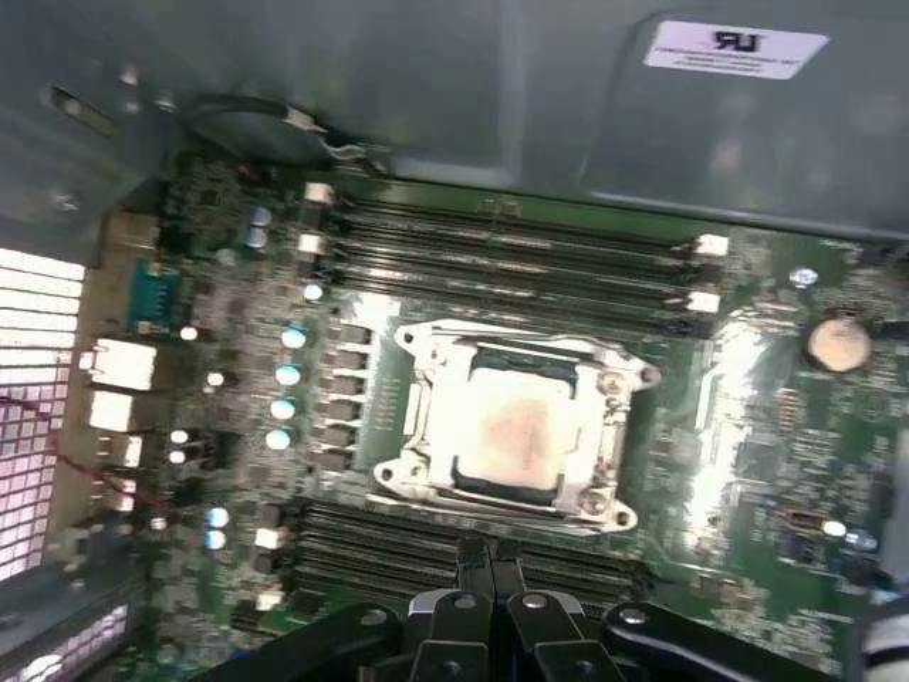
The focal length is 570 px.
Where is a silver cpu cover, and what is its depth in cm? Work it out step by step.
Pixel: (516, 429)
Edge pixels: (409, 407), (623, 441)
Size in pixels = √((623 − 409)² + (441 − 407)²) = 217 px
Actual size ≈ 8.3 cm
Distance from the camera = focal length × actual size ÷ size in pixels = 570 × 8.3 ÷ 217 = 21.8 cm
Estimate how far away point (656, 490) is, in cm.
21.7
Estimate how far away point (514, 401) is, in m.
0.216
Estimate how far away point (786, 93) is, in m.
0.123
